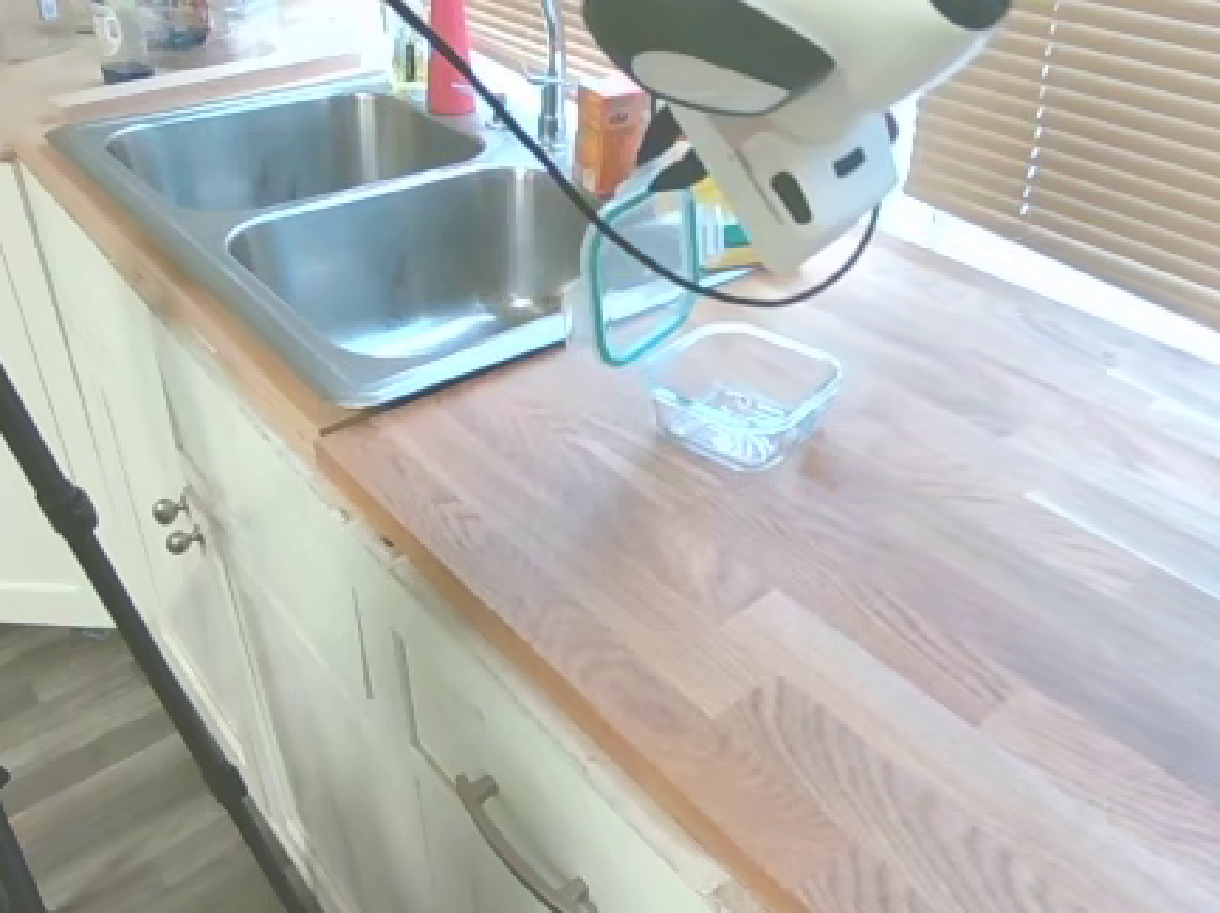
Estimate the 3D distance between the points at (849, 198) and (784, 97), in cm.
11.6
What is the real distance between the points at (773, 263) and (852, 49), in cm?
20.4
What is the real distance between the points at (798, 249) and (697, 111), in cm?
10.2
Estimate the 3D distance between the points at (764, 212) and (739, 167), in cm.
3.0
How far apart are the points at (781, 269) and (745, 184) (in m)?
0.05
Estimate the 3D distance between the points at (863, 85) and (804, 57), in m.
0.04
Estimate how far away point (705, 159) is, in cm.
66.7
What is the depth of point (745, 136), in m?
0.58
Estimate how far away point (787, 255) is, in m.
0.64
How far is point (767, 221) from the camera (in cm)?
64.8
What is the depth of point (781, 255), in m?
0.65
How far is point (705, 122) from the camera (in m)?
0.65
